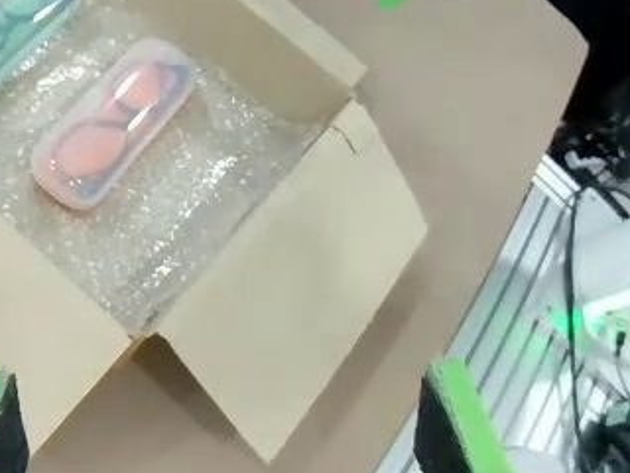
Please give distance of the spot at [136, 30] from the pink case seen at [113, 121]. (in millimeters) Tell me briefly.
Estimated: 102 mm.
Which is farther away in this picture, the spot at [125, 444] or the spot at [491, 312]? Tell me briefly.
I think the spot at [491, 312].
More than 900 mm between the camera and the pink case seen at [113, 121]?
No
What's the distance from my viewpoint to the spot at [136, 30], in millimeters? Tell me briefly.
Its depth is about 582 mm.
distance camera the spot at [164, 111]
(in millimeters) Tell me briefly.
Its depth is about 558 mm.
If I'm looking through this camera, how far away is the spot at [542, 355], in millimeters? Tell me briefly.
The camera is 848 mm from the spot at [542, 355].
What's the 3D distance the spot at [20, 135] to the spot at [125, 444], in millimeters? Tell me briefly.
About 243 mm.
the camera and the spot at [123, 172] more than 1000 mm apart?
No
